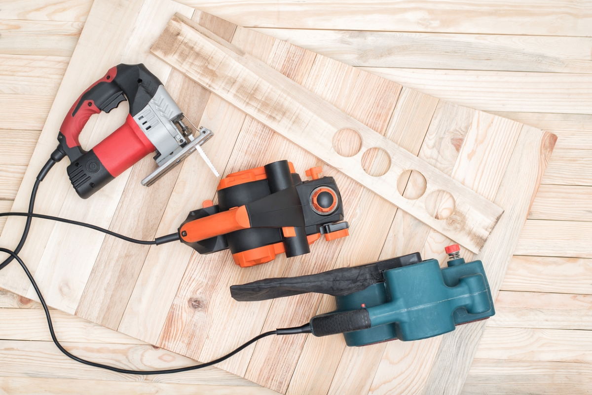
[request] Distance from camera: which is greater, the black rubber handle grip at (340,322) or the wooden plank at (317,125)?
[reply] wooden plank
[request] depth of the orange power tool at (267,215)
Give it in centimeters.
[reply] 72.6
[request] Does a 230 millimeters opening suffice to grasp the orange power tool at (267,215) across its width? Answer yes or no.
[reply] Yes
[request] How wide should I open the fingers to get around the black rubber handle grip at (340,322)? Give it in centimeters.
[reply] 3.3
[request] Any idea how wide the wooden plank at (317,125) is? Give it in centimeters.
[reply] 9.0
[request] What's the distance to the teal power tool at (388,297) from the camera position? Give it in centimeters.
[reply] 73.9
